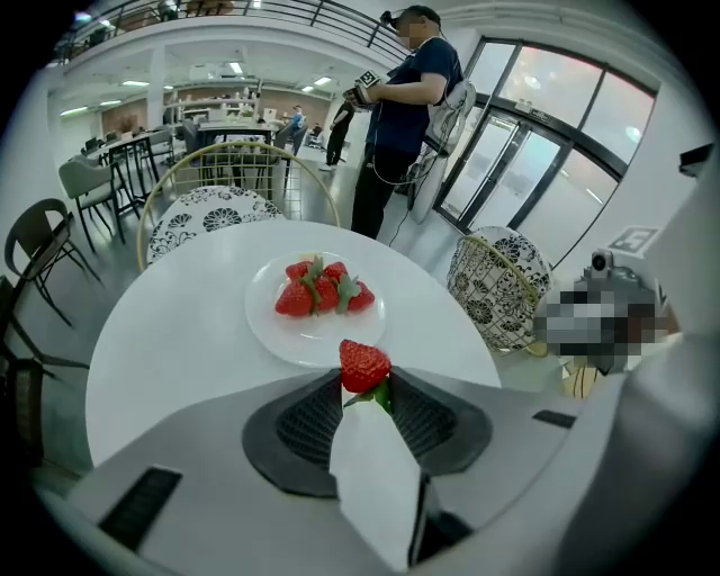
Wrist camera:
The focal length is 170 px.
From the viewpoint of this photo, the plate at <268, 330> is 0.140 meters away.
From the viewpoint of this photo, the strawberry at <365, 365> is 0.109 meters away.
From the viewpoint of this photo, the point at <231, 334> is 0.129 meters away.
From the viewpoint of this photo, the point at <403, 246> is 1.884 meters away.
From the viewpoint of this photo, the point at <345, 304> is 0.175 meters away.
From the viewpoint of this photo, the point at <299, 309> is 0.153 meters away.
